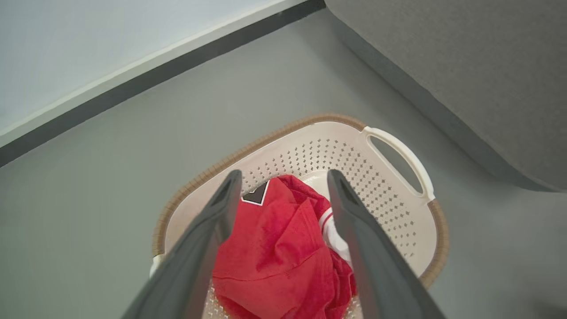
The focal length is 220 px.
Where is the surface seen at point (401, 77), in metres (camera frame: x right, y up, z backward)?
(0.212, 0.164, -0.385)

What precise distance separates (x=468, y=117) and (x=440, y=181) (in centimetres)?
14.1

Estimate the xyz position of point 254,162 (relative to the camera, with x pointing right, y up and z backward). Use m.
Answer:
(-0.043, 0.007, -0.299)

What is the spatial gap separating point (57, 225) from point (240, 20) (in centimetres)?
57.9

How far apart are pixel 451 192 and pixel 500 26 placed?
281 millimetres

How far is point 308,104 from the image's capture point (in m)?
0.481

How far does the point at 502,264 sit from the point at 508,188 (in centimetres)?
15.0

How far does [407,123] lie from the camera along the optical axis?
453 mm

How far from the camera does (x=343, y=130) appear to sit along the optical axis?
30.4 centimetres

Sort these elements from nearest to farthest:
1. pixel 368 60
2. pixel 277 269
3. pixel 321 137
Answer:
pixel 277 269
pixel 321 137
pixel 368 60

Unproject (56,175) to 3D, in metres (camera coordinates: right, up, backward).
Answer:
(-0.484, -0.018, -0.422)

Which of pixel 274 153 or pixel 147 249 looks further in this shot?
pixel 147 249

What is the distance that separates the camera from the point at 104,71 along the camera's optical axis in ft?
1.392

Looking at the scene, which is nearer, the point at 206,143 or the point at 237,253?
the point at 237,253

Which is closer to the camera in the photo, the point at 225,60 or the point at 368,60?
the point at 368,60

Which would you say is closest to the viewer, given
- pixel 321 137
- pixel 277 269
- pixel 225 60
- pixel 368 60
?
pixel 277 269

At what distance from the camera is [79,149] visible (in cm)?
44.3

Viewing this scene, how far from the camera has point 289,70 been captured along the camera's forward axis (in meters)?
0.517

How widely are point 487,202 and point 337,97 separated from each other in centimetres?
36.3

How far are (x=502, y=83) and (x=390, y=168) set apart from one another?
173 millimetres

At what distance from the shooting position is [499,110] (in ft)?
0.895

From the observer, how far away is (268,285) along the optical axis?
258 mm

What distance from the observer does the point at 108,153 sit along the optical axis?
44.0cm
